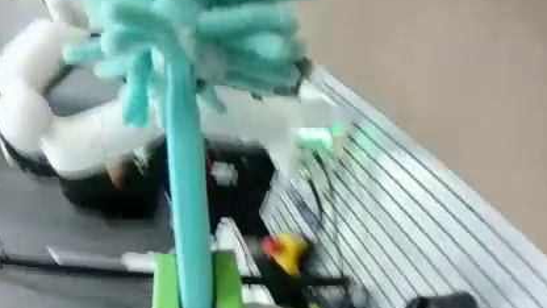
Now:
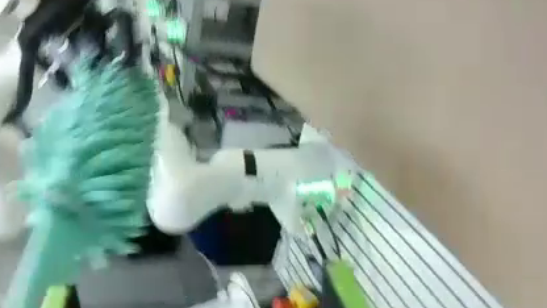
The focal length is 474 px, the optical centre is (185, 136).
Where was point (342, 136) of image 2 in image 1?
[347, 75]
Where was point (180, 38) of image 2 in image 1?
hidden
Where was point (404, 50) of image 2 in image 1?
[410, 1]
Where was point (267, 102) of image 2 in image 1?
hidden
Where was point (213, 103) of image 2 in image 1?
hidden
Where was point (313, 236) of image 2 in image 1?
[308, 178]
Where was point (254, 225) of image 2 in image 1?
[233, 193]
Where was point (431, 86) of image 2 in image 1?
[432, 28]
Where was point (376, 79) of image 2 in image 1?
[383, 26]
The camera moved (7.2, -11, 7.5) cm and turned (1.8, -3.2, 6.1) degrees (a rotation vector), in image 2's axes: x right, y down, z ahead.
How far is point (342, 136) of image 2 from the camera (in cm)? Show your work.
Same point in image 1: (347, 75)
Lens distortion: too large to triangulate
Depth ≈ 68.2 cm
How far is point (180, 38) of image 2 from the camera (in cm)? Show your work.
Same point in image 1: hidden, so can't triangulate
Depth ≈ 231.9 cm
